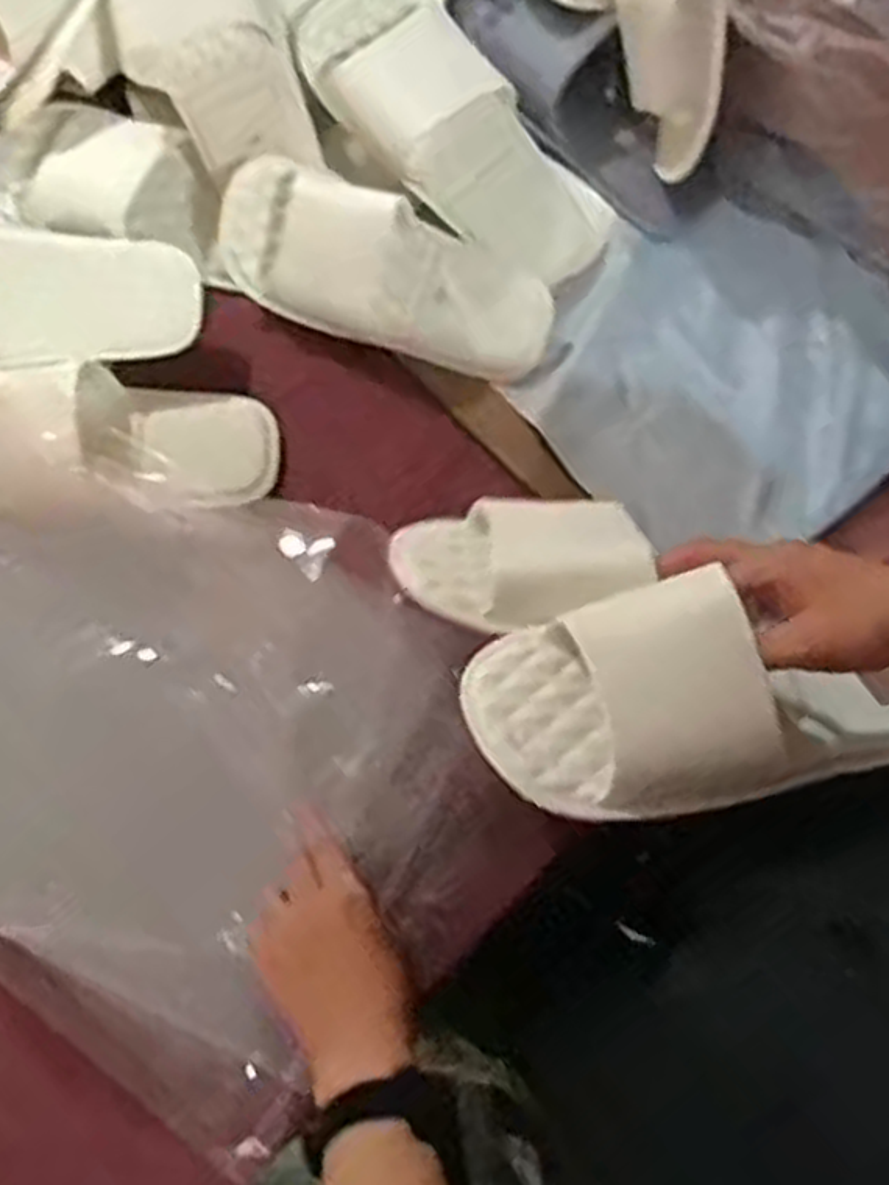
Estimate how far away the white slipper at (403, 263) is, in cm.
78.0
